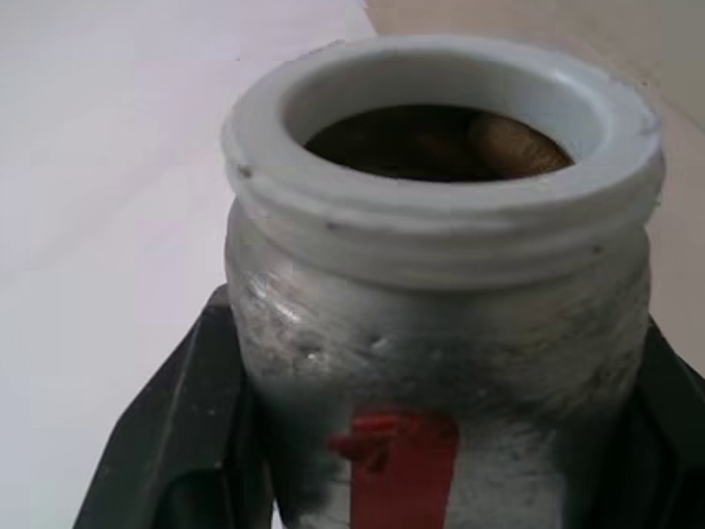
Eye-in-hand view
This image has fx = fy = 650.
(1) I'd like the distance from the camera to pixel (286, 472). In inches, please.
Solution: 2.8 inches
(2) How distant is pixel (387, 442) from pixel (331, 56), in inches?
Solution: 1.5 inches
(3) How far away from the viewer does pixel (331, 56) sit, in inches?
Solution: 2.6 inches
